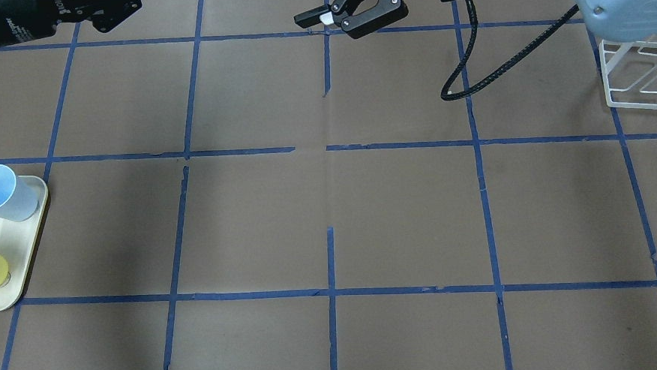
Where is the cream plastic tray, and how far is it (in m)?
(15, 242), 0.841 m
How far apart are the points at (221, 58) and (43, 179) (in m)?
0.37
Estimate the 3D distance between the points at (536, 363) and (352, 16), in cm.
56.0
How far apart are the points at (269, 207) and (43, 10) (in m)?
0.47
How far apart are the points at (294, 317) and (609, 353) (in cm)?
44.6
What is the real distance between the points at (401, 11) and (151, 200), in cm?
56.1
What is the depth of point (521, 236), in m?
0.81
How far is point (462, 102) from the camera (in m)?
0.91
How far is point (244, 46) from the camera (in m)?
0.98
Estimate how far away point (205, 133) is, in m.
0.91
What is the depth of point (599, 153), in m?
0.86
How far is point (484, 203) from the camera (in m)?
0.83
